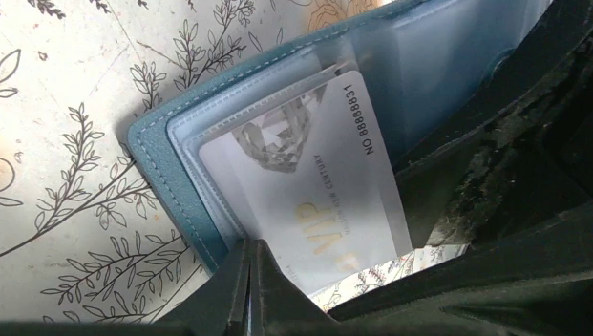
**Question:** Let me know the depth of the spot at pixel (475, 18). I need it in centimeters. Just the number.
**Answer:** 14.0

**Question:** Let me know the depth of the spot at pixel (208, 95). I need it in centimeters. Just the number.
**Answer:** 11.9

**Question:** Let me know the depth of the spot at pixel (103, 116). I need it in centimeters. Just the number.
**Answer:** 10.9

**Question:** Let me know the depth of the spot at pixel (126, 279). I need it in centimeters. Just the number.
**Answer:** 11.6

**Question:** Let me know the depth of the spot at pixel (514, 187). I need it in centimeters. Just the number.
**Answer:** 16.1

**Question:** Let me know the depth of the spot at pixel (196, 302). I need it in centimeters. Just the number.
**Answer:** 8.3

